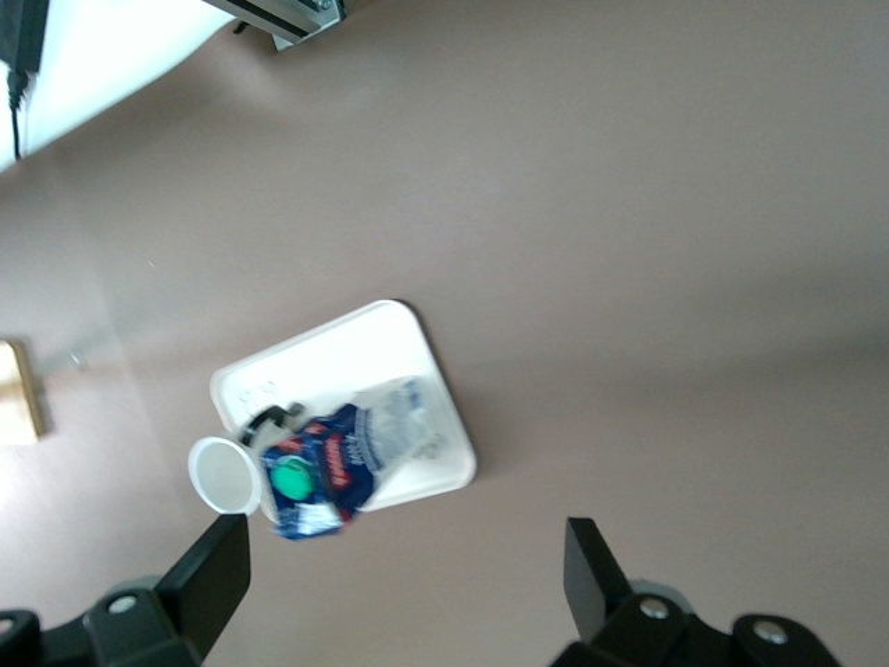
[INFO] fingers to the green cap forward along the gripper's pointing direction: 0.245 m
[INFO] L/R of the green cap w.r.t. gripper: Left
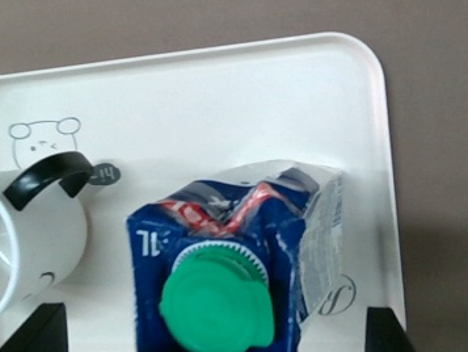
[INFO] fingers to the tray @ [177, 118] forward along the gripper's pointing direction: 0.196 m
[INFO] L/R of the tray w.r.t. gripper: Left
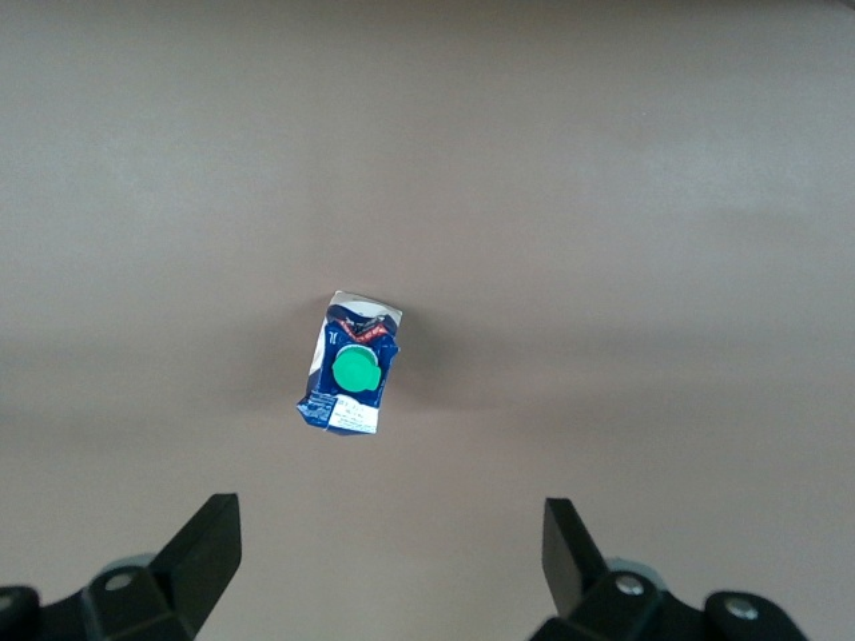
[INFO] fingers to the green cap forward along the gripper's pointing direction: 0.210 m
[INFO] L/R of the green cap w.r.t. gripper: Left
